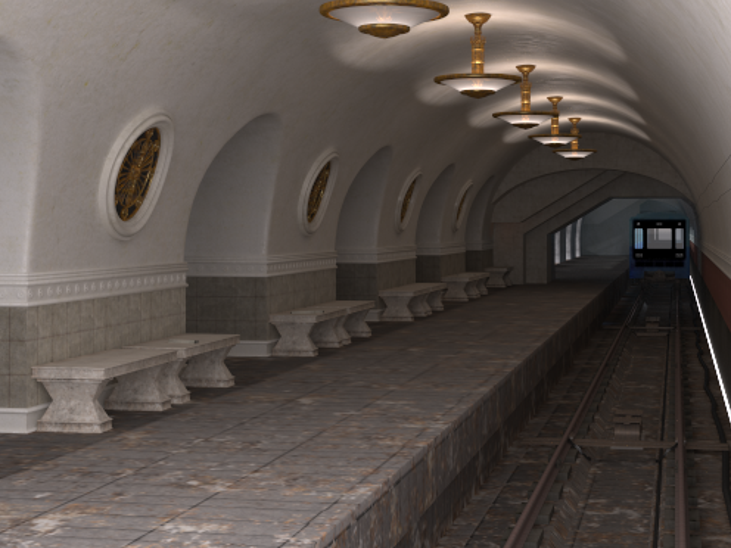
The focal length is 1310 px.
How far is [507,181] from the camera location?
33932mm

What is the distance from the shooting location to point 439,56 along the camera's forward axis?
678 inches

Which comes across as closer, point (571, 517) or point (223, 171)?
point (571, 517)

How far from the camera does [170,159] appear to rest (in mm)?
12250

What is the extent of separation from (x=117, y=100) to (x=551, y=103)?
15701 mm

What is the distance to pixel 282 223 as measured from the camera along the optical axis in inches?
653

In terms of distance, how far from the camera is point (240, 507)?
24.8 feet

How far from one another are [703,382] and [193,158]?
11813 millimetres

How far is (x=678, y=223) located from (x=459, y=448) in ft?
122

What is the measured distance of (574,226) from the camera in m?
63.5

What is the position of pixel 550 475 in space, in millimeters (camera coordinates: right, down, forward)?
(1852, 2007, 13117)

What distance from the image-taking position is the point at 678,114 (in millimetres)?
15646

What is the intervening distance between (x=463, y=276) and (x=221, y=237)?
1280 centimetres

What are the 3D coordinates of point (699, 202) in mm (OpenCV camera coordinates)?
(7185, -1532, 27779)

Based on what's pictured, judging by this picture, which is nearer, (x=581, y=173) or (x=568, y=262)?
(x=581, y=173)

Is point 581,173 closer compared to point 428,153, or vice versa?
point 428,153

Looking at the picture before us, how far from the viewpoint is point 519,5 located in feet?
45.2

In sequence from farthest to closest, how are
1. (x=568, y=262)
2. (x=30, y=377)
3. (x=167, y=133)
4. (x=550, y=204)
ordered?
(x=568, y=262), (x=550, y=204), (x=167, y=133), (x=30, y=377)

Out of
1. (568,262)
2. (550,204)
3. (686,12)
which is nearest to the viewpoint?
(686,12)

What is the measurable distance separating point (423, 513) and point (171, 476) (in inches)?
101

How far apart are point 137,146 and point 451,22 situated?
492cm

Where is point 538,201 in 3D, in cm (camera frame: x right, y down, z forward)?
(462, -194, 3464)

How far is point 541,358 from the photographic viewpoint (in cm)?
1769
